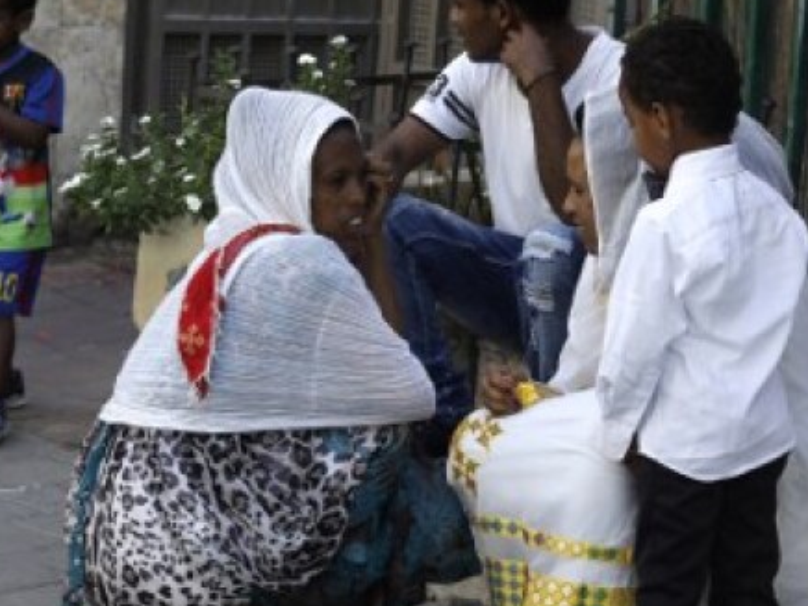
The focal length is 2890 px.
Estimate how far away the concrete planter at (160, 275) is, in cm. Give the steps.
Opposite edges: (204, 222), (131, 320)
Real span ≈ 38.1 cm
Apparent span = √((204 - 131)² + (320 - 222)²) = 122 px
Distance from the camera = focal length × real span / apparent span = 2890 × 38.1 / 122 = 902.5 cm
